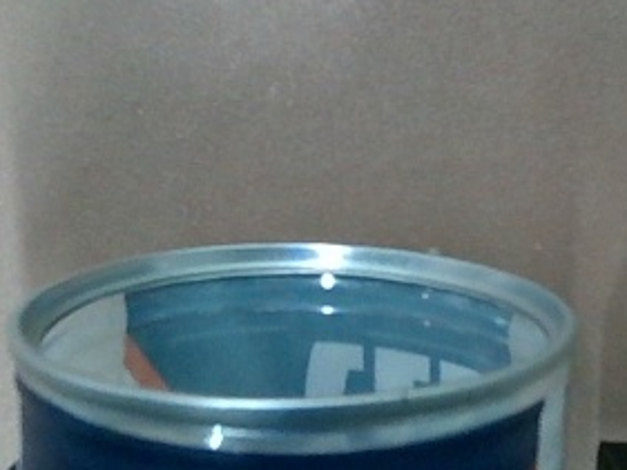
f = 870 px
Give me the direct distance from the spot at (404, 181) to the spot at (132, 5). Answer in inches. No need to be exact. Tell me briefly.
Between the spot at (404, 181) and the spot at (132, 5), the distance is 2 inches.
What's the camera's distance to the spot at (132, 5), in inches? No need to be exact. Tell me briefly.
The spot at (132, 5) lies at roughly 6 inches from the camera.
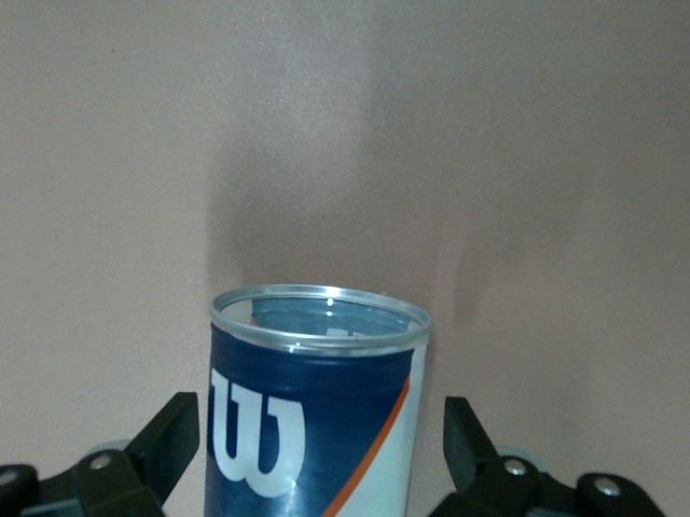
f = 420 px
Give me the direct distance from the spot at (551, 240) to the spot at (670, 471). Answer in inches. No need to be exact. Tell me briefly.
Between the spot at (551, 240) and the spot at (670, 471), the distance is 5 inches.
What's the camera's distance to the spot at (540, 333), in inches? No need to be exact. Tell me briefly.
The spot at (540, 333) lies at roughly 7 inches from the camera.
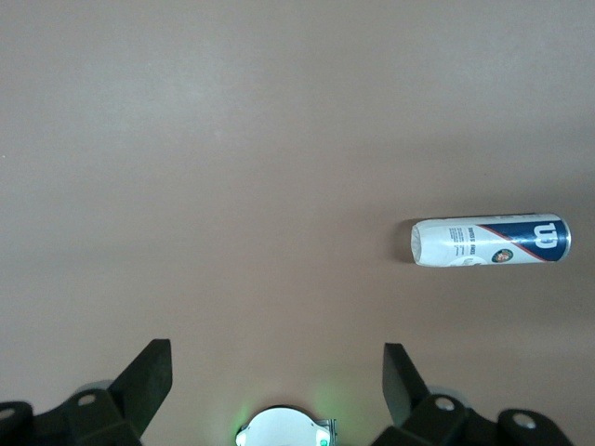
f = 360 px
Give me the direct distance from the spot at (337, 334) to the spot at (128, 332). Answer in inches. No need to be exact. Tell me briefly.
Between the spot at (337, 334) and the spot at (128, 332), the distance is 15 inches.
What's the camera's distance to the spot at (386, 334), in inches? No need to be exact. Tell me briefly.
The spot at (386, 334) lies at roughly 25 inches from the camera.
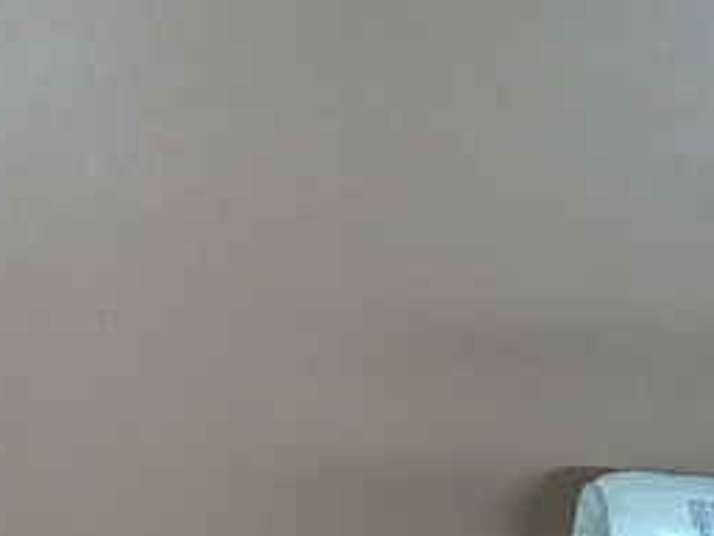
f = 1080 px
Give me the direct distance from the spot at (659, 283) to the spot at (308, 20). Answer in inches. No need to be exact. Tell me briefly.
Between the spot at (659, 283) and the spot at (308, 20), the distance is 10 inches.
What's the camera's distance to the spot at (18, 489), in inches? No need to be exact. Tell me briefly.
The spot at (18, 489) lies at roughly 24 inches from the camera.
